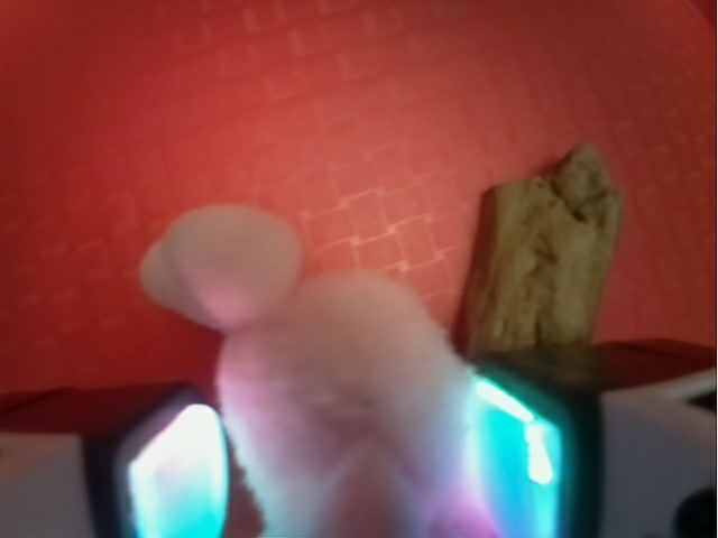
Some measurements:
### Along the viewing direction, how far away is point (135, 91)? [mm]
82 millimeters

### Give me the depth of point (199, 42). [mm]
83 millimeters

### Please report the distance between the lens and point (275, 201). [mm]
83 millimeters

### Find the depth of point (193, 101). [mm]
82 millimeters

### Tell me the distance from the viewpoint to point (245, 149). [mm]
83 millimeters

